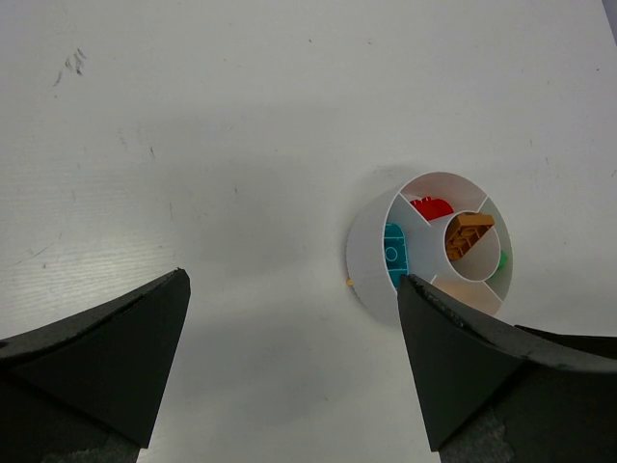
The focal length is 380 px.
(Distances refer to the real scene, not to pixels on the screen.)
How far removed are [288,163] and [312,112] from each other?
0.070 m

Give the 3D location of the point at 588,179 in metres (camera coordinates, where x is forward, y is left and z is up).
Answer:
(0.573, -0.433, 0.083)

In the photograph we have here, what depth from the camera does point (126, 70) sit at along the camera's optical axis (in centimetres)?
35.9

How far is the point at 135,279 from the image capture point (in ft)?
1.086

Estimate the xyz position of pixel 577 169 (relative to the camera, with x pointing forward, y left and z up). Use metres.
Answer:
(0.569, -0.413, 0.099)

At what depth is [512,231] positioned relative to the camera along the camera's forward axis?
0.499 meters

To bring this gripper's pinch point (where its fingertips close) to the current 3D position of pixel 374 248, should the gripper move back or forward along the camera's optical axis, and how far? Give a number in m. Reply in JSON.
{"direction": "forward", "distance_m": 0.193}

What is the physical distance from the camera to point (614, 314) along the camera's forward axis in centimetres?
54.3

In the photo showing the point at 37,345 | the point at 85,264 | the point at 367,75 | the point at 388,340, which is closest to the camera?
the point at 37,345

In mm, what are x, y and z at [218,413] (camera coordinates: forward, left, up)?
(336, 80, -161)

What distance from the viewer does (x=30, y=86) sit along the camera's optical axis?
1.074ft

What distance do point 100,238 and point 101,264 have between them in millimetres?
23

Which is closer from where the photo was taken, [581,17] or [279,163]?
[279,163]

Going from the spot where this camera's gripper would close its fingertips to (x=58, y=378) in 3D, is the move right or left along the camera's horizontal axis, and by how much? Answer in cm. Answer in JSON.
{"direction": "left", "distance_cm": 4.3}

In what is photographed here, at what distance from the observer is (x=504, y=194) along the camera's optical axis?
0.505m

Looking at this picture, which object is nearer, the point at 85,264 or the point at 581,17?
the point at 85,264

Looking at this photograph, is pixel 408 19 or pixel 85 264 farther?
pixel 408 19

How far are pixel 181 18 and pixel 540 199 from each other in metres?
0.511

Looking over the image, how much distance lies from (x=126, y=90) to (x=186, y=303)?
29.1 centimetres

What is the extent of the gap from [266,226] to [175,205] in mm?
89

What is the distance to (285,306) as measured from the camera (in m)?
0.374

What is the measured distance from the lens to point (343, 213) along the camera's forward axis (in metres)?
0.414

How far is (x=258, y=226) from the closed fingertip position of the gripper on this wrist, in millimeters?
234

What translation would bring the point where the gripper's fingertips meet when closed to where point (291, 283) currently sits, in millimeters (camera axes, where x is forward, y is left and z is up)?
(231, 10, -32)

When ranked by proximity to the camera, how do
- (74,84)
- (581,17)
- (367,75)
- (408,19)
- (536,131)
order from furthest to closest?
(581,17) > (536,131) > (408,19) > (367,75) > (74,84)

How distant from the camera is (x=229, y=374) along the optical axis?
1.131 feet

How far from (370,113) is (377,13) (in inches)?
5.62
